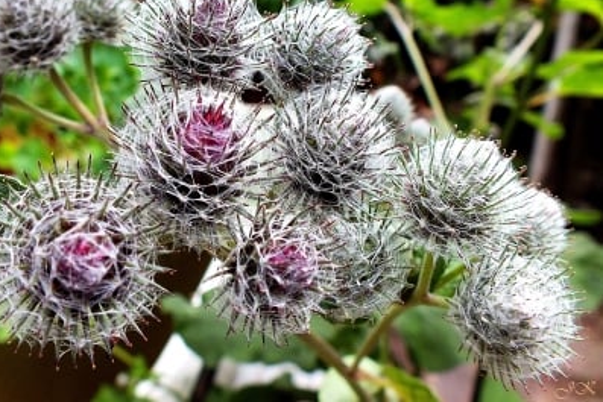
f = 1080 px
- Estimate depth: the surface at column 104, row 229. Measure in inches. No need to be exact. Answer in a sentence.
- The distance between the camera and the surface at column 104, row 229 comes out to 7 inches.
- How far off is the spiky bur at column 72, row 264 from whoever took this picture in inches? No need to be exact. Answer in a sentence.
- Looking through the camera, the spiky bur at column 72, row 264 is about 7 inches away.
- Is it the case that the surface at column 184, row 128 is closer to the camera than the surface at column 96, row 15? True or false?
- true
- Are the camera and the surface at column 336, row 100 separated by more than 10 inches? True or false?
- false
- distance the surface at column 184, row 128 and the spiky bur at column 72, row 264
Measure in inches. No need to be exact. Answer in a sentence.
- Taking depth into account, the surface at column 184, row 128 and the spiky bur at column 72, row 264 are 1 inch apart.
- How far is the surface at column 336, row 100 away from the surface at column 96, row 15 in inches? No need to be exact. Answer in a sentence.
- In the real scene, the surface at column 336, row 100 and the surface at column 96, row 15 are separated by 3 inches, point to point.
